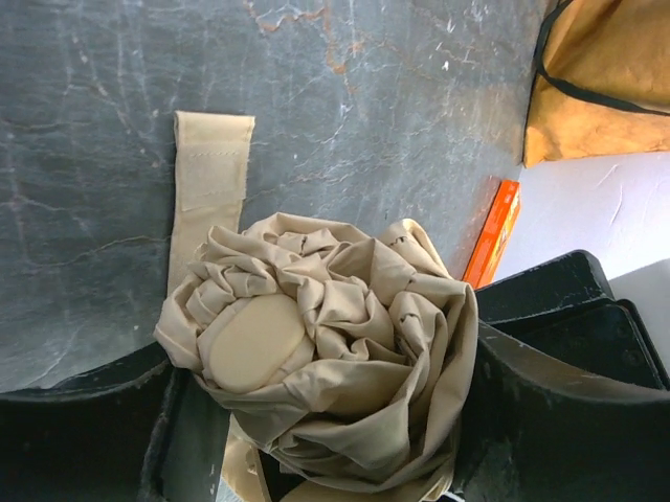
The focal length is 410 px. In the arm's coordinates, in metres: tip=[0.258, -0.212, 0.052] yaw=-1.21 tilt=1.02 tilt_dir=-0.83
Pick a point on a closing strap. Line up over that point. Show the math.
Closing strap: at (207, 179)
Where the gripper would land: (242, 268)
Error right in the image: about -0.011 m
Error up in the image: about 0.043 m
Image right, in the arm's axes = (cos(yaw), sin(yaw)) = (cos(-1.21), sin(-1.21)) = (0.353, -0.936)
Image up, in the arm's axes = (-sin(yaw), cos(yaw)) = (0.936, 0.353)
Move = error right * image right + error up * image up = -0.011 * (0.353, -0.936) + 0.043 * (0.936, 0.353) = (0.036, 0.025) m
New position = tip + move = (0.258, -0.212) + (0.036, 0.025) = (0.294, -0.187) m
Distance to move = sqrt(0.036^2 + 0.025^2) = 0.044 m
Lined up before moving (within 0.02 m)? 0.044 >= 0.02, so no
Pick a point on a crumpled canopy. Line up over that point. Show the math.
Crumpled canopy: at (335, 357)
Where the gripper would land: (242, 268)
Error right in the image: about -0.046 m, after correcting for the viewing angle (in raw pixels, the point is right of the landing spot)
Error up in the image: about 0.031 m, after correcting for the viewing angle (in raw pixels, the point is below the landing spot)
Image right, in the arm's axes = (cos(yaw), sin(yaw)) = (cos(-1.21), sin(-1.21)) = (0.353, -0.936)
Image up, in the arm's axes = (-sin(yaw), cos(yaw)) = (0.936, 0.353)
Move = error right * image right + error up * image up = -0.046 * (0.353, -0.936) + 0.031 * (0.936, 0.353) = (0.013, 0.054) m
New position = tip + move = (0.258, -0.212) + (0.013, 0.054) = (0.271, -0.158) m
Distance to move = sqrt(0.013^2 + 0.054^2) = 0.056 m
Lined up before moving (within 0.02 m)? 0.056 >= 0.02, so no
